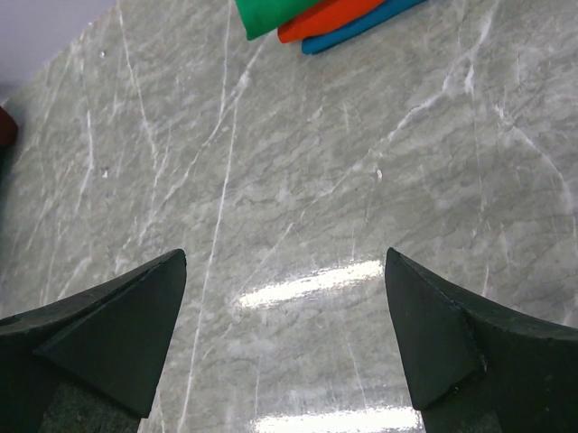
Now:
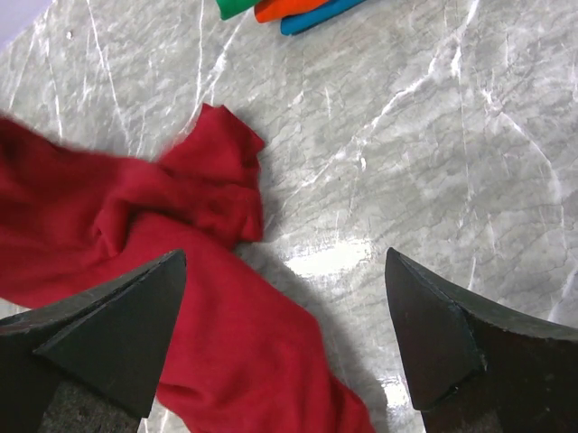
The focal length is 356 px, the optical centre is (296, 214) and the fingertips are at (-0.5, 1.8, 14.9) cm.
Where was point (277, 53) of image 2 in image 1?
[298, 71]
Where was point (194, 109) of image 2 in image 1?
[218, 123]
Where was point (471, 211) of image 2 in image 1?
[484, 221]
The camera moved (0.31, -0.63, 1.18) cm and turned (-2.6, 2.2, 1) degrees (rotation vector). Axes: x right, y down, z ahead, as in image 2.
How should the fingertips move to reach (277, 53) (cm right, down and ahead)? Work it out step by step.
In image 1: (298, 71)
Lens distortion: small
Without the rotation = (298, 71) rotated by (2.6, -2.2, -1) degrees = (282, 52)
Disparity in x = 282 − 277 = 5 px, too small to triangulate
Depth by eye ≈ 31.6 cm
Right of the camera = (x − centre x) × depth ÷ focal length = (277 − 296) × 31.6 ÷ 356 = -1.7 cm
Down from the camera = (y − centre y) × depth ÷ focal length = (53 − 214) × 31.6 ÷ 356 = -14.3 cm
Offset = (right, down, depth) − fingertips = (-1.7, -14.3, 31.6) − (-0.5, 1.8, 14.9) = (-1.2, -16.1, 16.7) cm
Between the fingers? no
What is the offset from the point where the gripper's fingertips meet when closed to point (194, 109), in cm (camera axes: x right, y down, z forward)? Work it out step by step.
In image 1: (218, 123)
Lens distortion: small
Without the rotation = (218, 123) rotated by (2.6, -2.2, -1) degrees = (201, 106)
Disparity in x = 201 − 194 = 7 px, too small to triangulate
Depth by eye ≈ 35.4 cm
Right of the camera = (x − centre x) × depth ÷ focal length = (194 − 296) × 35.4 ÷ 356 = -10.1 cm
Down from the camera = (y − centre y) × depth ÷ focal length = (109 − 214) × 35.4 ÷ 356 = -10.4 cm
Offset = (right, down, depth) − fingertips = (-10.1, -10.4, 35.4) − (-0.5, 1.8, 14.9) = (-9.6, -12.2, 20.5) cm
Between the fingers? no
